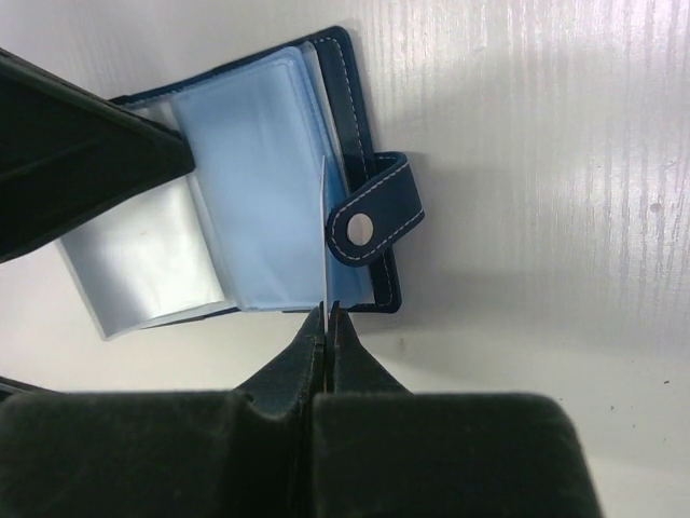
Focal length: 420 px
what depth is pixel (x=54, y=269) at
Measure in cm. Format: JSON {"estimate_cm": 26.1}
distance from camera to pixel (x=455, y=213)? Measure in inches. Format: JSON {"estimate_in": 5.8}
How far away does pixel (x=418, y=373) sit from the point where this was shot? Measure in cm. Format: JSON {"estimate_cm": 18.1}
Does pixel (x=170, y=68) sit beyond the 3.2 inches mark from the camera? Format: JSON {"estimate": true}
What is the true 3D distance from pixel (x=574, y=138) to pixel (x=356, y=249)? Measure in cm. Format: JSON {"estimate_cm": 7.3}
